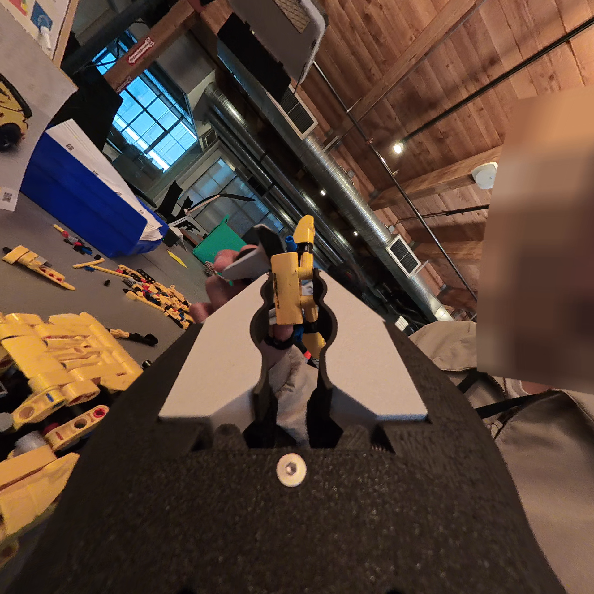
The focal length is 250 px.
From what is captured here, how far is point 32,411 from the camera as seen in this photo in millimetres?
107

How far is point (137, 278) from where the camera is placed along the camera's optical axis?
474mm

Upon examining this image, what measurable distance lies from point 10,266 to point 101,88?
143.9 cm

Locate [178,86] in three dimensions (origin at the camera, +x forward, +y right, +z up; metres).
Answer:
(4.684, -2.236, 3.951)

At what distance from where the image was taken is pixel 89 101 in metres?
1.126

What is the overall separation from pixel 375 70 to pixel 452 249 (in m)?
2.660

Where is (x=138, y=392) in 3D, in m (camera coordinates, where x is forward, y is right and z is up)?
(0.069, -0.044, -0.026)

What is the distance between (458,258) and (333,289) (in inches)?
171.43

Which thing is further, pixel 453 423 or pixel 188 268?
pixel 188 268

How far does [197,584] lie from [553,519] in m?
0.326

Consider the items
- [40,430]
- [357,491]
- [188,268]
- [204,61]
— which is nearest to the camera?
[357,491]

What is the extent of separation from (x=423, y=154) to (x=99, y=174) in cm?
369.5

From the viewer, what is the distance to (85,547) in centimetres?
4.0

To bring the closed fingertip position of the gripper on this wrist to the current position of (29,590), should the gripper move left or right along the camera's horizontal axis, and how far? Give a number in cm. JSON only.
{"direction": "left", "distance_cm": 4.2}

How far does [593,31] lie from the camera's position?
1577 mm

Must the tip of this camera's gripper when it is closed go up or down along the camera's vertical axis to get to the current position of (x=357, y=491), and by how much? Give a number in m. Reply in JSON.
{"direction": "down", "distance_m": 0.051}

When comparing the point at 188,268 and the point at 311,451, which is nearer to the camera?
the point at 311,451

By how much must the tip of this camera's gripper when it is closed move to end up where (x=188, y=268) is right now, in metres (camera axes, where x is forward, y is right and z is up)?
(0.832, -0.428, 0.100)

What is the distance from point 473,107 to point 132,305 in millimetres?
3353

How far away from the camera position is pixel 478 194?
3.057 m

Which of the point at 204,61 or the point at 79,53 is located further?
the point at 204,61

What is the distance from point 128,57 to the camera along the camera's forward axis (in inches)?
129.15

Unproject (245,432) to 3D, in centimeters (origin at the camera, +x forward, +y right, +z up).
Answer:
(31.0, -6.4, -16.8)

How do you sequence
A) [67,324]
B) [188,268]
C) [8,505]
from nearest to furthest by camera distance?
[8,505] < [67,324] < [188,268]

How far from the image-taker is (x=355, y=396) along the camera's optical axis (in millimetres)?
68

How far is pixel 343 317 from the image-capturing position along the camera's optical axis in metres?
0.098

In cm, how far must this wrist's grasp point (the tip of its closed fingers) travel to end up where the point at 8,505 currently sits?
14.7
